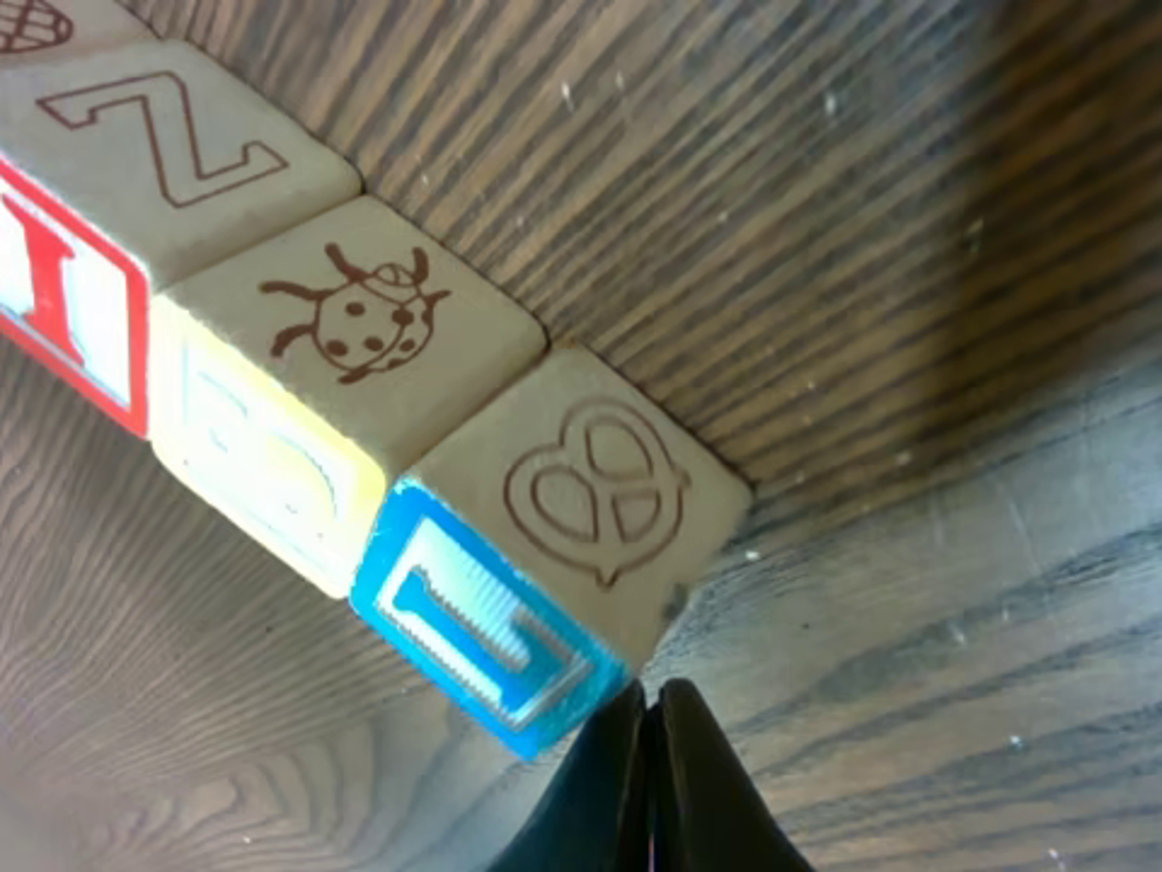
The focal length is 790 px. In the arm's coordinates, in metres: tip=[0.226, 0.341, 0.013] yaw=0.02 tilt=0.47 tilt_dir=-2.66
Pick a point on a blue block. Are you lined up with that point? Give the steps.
Blue block: pixel (473, 635)
Spot straight below the gripper: (714, 589)
Gap right in the image ≈ -0.016 m
Gap up in the image ≈ 0.018 m, after correcting for the viewing angle (in raw pixels, the point is below the landing spot)
Image right, in the arm's axes = (cos(yaw), sin(yaw)) = (cos(0.02), sin(0.02)) = (1.000, 0.020)
Image up, in the arm's axes = (-sin(yaw), cos(yaw)) = (-0.020, 1.000)
Move = gap right × image right + gap up × image up = -0.016 × (1.000, 0.020) + 0.018 × (-0.020, 1.000) = (-0.016, 0.018) m
New position = tip + move = (0.226, 0.341) + (-0.016, 0.018) = (0.210, 0.359) m
Distance to move = √((-0.016)² + 0.018²) = 0.024 m
Lined up (within 0.02 m)? 0.024 ≥ 0.02, so no
